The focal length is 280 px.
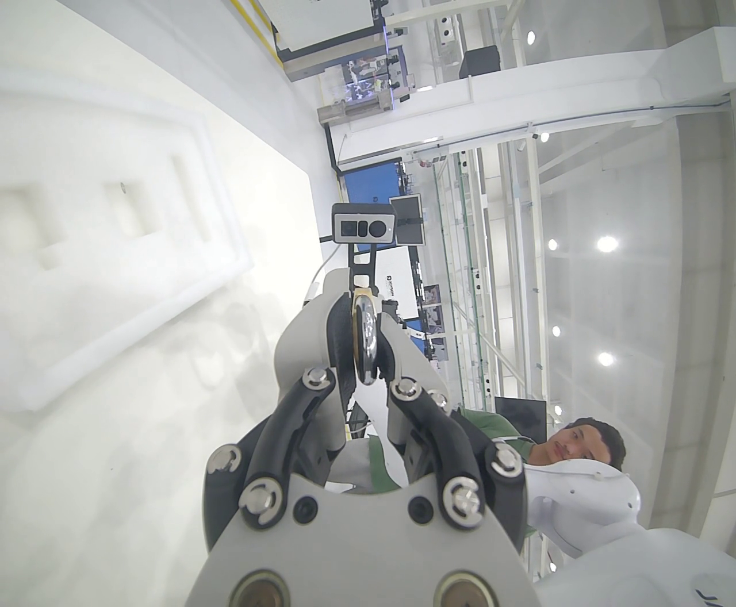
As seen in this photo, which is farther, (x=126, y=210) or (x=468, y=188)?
(x=468, y=188)

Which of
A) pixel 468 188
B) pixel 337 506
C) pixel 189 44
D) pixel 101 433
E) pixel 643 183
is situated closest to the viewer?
pixel 337 506

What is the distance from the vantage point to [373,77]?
11.696 feet

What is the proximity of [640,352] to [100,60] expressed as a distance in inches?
192.10

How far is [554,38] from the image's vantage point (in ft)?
10.653

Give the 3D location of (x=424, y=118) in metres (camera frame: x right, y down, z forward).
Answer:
(0.800, -2.590, 3.505)

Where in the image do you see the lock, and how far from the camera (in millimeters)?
(365, 340), 117 millimeters

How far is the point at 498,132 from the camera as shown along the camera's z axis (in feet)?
10.936

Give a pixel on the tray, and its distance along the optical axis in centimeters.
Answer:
(221, 202), 36.1 centimeters

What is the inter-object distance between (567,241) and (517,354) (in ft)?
7.896

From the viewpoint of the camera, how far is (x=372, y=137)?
373.8 cm

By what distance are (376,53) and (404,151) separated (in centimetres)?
127.3

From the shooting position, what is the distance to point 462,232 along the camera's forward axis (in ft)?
17.891

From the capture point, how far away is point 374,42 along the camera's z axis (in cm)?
249.8

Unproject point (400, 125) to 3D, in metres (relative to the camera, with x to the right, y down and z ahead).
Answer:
(0.504, -2.563, 3.608)

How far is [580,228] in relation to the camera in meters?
3.824

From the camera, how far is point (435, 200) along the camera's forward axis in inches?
210.46

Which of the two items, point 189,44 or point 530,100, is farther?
point 530,100

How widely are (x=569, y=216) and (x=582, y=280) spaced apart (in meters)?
0.964
